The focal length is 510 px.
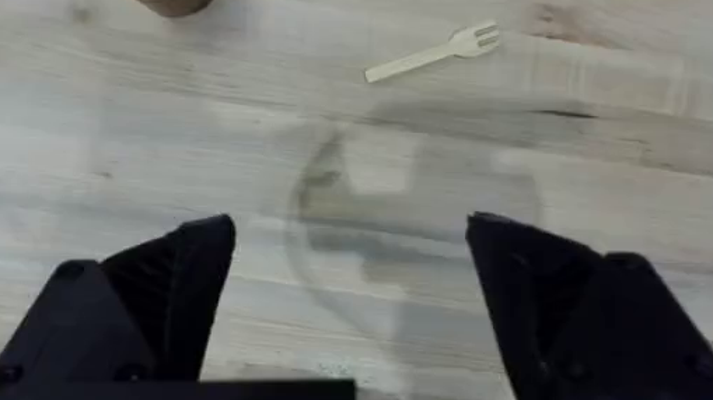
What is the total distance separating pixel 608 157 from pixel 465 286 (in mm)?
159

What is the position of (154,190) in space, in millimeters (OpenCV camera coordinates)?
(-170, -8, 430)

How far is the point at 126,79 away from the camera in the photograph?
41.8 cm

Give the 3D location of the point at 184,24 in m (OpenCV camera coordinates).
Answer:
(-0.140, -0.143, 0.413)

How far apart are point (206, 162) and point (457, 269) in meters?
0.230

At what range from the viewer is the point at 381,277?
0.440m

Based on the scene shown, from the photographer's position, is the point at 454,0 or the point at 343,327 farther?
the point at 343,327

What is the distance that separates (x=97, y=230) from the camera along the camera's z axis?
434 mm

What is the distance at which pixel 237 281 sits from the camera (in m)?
0.440

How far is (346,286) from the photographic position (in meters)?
0.441

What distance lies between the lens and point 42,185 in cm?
42.8

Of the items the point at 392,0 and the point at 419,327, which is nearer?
the point at 392,0

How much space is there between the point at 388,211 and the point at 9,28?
0.347m

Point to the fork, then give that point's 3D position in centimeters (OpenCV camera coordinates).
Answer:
(433, 52), at (6.2, -12.0, 41.3)

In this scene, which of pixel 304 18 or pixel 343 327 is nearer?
pixel 304 18

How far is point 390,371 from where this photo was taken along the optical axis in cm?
45.1

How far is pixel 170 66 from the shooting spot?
0.417 m

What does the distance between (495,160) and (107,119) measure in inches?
12.77
